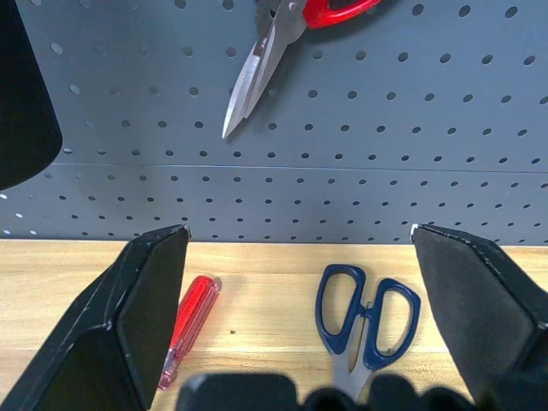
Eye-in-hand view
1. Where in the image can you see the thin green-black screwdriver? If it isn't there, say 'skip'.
skip
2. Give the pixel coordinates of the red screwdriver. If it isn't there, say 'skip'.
(189, 325)
